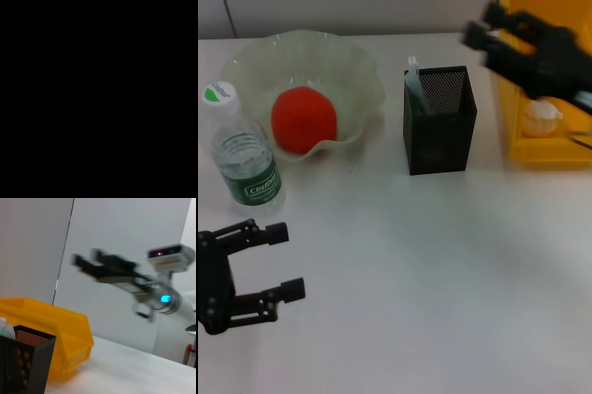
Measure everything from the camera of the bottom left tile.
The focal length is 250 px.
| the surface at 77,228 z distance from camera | 91.6 cm |
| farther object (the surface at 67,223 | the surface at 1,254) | the surface at 67,223 |
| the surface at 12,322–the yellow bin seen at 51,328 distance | 9.1 cm |
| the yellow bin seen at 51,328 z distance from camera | 47.1 cm |
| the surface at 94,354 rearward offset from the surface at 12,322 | 20.3 cm |
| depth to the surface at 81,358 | 54.1 cm |
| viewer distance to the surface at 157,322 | 85.8 cm |
